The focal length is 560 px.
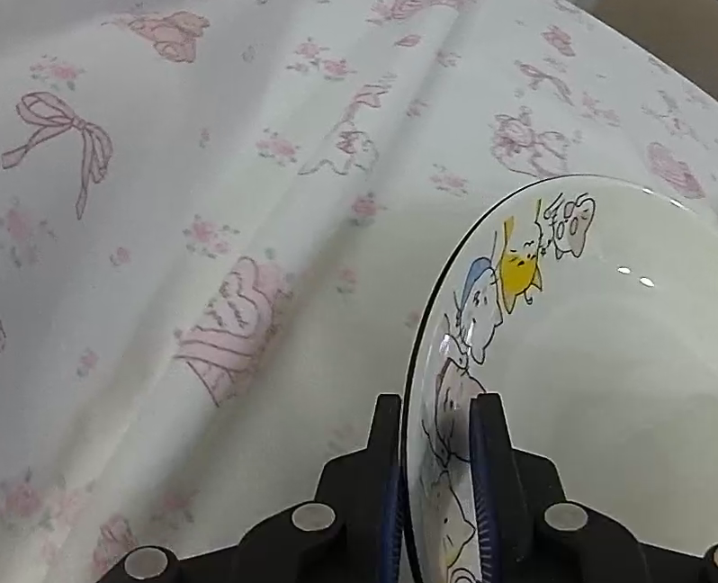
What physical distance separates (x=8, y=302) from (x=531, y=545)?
0.370 ft

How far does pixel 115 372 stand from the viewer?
129 millimetres

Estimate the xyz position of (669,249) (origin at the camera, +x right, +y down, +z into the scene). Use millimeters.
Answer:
(114, -15, 181)

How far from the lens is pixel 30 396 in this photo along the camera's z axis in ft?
0.362

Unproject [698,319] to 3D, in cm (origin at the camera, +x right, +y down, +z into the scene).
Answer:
(13.0, 1.2, 18.3)

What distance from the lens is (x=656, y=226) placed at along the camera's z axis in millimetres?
177

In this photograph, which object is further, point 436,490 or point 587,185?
point 587,185

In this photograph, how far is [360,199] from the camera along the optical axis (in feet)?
0.620

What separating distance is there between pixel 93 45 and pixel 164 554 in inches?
5.16

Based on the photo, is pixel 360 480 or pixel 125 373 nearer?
pixel 360 480

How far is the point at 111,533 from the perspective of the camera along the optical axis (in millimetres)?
98

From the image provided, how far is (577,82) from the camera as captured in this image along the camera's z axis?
0.927ft

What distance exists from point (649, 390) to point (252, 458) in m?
0.131

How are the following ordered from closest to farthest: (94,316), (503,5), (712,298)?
(94,316)
(712,298)
(503,5)

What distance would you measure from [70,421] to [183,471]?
31 mm

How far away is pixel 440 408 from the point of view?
0.120m

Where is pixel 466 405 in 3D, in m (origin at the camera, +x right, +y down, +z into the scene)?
(0.026, 0.028, 0.132)

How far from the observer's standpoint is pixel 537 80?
26.7cm

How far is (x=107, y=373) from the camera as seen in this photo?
0.127 m

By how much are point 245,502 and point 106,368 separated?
0.157ft

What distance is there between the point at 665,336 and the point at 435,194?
0.333 ft

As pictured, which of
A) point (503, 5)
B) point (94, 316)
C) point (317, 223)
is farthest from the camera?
point (503, 5)

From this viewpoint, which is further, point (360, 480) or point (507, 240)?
point (507, 240)
